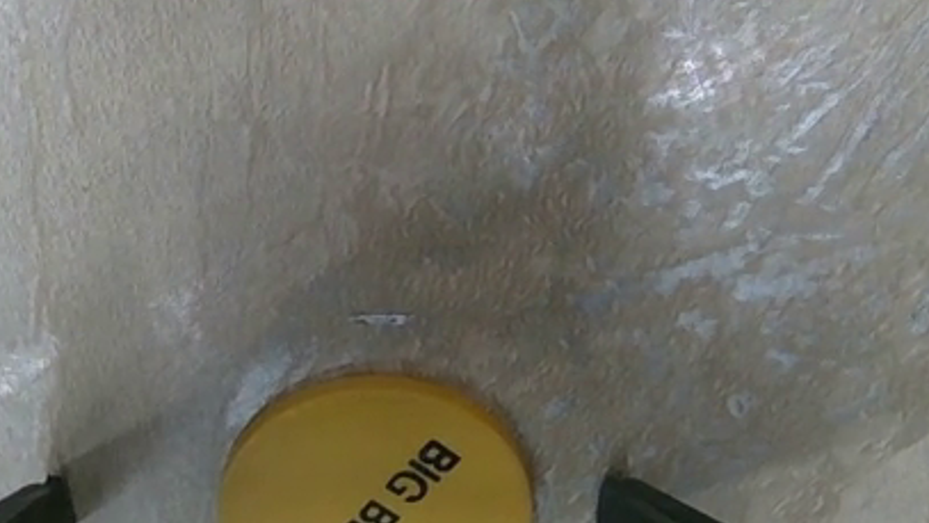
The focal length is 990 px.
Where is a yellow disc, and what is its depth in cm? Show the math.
Location: (377, 501)
Edge pixels: (220, 504), (530, 504)
Span in pixels = 530 − 220 = 310 px
Physical span ≈ 4.6 cm
Depth = focal length × physical span ÷ span in pixels = 990 × 4.6 ÷ 310 = 14.7 cm
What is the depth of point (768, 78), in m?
0.12
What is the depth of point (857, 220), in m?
0.13
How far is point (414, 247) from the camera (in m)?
0.13
